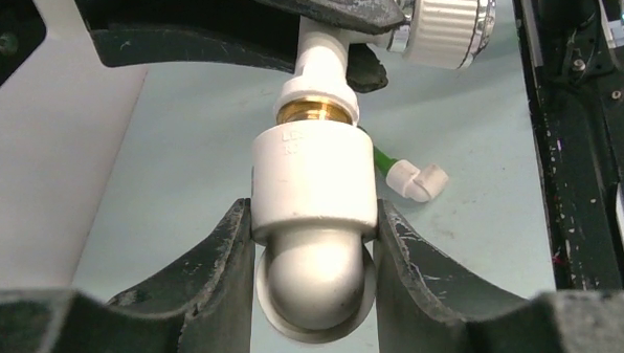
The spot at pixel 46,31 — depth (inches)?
7.8 inches
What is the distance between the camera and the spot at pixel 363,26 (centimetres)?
14.7 centimetres
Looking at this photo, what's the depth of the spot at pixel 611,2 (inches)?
21.0 inches
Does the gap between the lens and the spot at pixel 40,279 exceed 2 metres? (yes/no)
no
